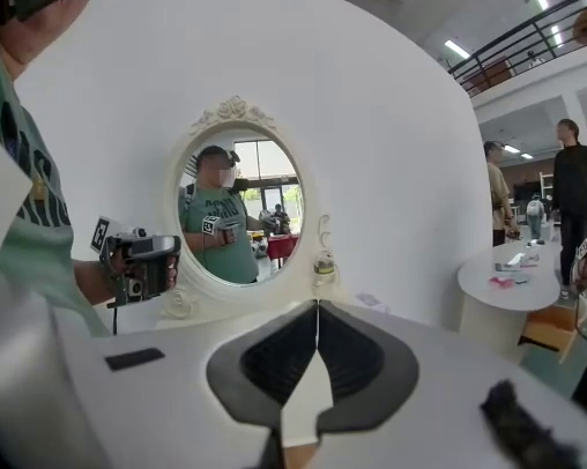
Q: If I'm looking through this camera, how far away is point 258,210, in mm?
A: 622
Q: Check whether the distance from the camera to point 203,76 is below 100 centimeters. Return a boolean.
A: True
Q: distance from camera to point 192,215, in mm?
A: 583
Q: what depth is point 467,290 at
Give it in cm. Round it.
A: 57
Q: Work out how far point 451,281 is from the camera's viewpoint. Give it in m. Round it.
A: 0.81
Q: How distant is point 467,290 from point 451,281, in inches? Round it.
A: 11
